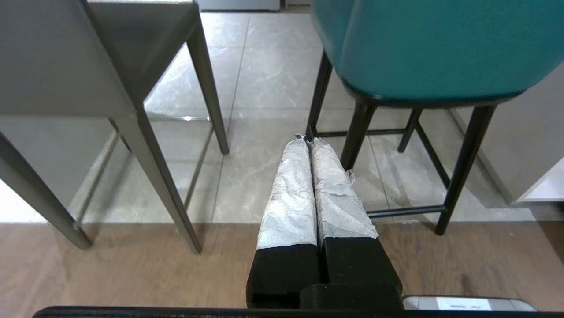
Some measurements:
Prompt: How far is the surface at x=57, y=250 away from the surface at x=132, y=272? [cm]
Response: 26 centimeters

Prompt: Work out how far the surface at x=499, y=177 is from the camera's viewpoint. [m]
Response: 0.94 meters

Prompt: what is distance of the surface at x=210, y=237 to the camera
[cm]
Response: 90 centimeters

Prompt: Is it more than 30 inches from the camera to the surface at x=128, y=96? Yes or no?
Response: no

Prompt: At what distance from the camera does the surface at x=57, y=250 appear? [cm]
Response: 87 centimeters

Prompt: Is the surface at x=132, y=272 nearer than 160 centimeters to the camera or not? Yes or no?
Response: yes

